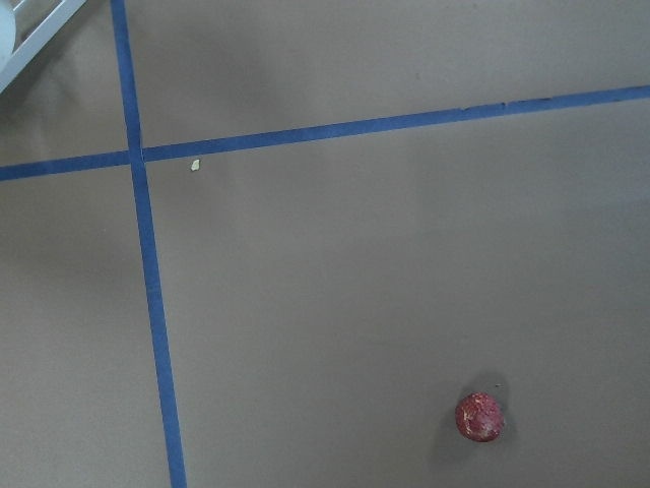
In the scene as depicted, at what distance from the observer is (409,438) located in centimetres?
32.1

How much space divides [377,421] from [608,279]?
0.20m

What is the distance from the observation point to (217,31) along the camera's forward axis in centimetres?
33.5

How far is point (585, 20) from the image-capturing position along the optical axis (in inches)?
13.98

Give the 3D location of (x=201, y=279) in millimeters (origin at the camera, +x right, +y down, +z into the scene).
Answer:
(-84, 22, 321)

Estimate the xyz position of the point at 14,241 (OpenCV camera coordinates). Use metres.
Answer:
(-0.207, -0.004, 0.314)

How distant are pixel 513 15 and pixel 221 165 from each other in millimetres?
242

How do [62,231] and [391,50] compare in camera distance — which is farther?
[391,50]

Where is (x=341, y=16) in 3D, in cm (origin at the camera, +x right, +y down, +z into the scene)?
(1.2, -16.6, 34.2)

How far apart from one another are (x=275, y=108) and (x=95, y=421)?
0.24m

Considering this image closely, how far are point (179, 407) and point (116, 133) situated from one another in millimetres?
190

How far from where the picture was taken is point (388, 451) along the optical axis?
1.049 feet

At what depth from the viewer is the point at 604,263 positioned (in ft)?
1.12

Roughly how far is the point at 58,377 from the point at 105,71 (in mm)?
209

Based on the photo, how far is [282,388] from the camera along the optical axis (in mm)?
319

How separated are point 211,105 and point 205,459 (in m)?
0.24

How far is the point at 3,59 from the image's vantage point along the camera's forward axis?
0.813 feet

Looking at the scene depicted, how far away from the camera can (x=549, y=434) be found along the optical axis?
32.8 centimetres

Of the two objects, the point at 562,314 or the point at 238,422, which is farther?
the point at 562,314

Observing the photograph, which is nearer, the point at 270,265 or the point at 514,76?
the point at 270,265

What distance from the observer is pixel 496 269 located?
33.5 centimetres
